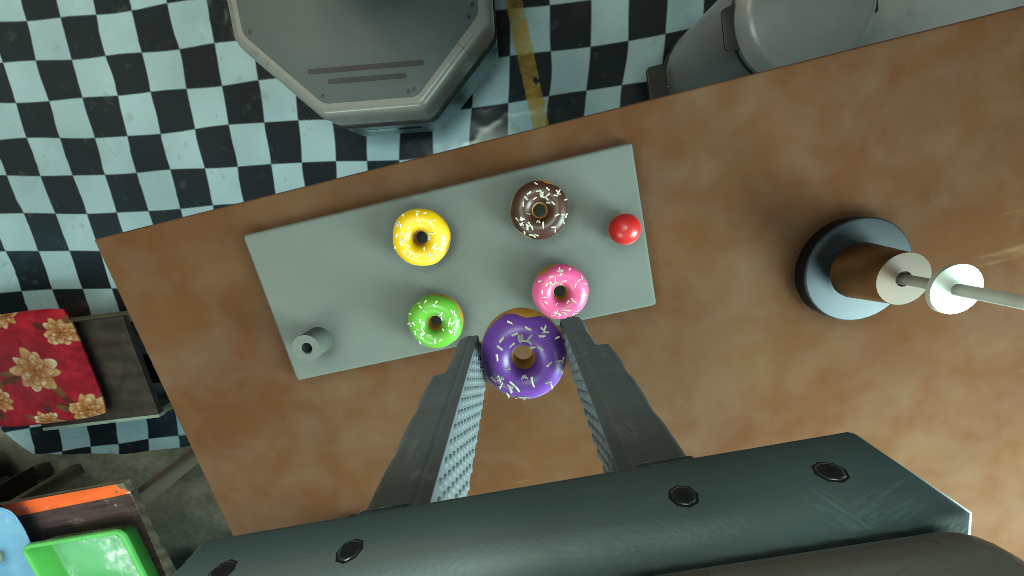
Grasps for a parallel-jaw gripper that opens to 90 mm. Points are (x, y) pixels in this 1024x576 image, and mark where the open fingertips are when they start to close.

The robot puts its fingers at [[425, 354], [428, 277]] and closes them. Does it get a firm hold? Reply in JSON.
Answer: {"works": true}

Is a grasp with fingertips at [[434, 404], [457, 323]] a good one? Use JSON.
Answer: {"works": false, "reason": "finger_hits_object"}

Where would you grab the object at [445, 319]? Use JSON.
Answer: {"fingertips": [[405, 295], [470, 338]]}

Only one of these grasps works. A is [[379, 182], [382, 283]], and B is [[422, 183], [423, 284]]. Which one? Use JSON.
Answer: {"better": "B", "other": "misses"}

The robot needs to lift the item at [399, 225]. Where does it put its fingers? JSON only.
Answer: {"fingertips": [[410, 196], [439, 273]]}

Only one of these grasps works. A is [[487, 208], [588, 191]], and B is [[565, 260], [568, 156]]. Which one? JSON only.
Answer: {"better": "A", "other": "slips"}

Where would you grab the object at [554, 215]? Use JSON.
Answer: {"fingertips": [[528, 249], [550, 169]]}

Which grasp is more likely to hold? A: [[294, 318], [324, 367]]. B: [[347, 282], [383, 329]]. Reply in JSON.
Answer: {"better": "A", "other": "misses"}

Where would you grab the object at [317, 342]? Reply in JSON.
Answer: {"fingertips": [[300, 320], [332, 360]]}

